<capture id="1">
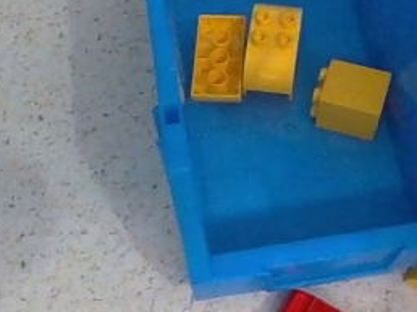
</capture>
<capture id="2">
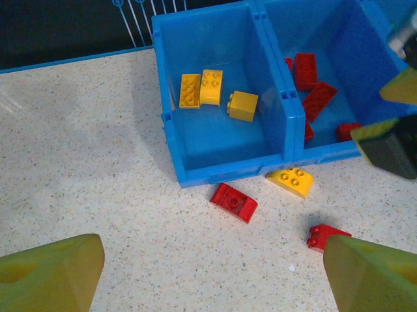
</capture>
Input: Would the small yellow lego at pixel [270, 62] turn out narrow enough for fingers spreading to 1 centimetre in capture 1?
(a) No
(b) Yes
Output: a
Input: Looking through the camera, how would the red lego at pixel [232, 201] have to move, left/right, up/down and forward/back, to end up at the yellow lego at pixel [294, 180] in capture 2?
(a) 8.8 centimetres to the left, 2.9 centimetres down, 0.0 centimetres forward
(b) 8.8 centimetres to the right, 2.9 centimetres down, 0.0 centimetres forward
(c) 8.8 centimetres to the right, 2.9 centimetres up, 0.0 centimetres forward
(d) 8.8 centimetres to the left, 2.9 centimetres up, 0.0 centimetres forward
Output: c
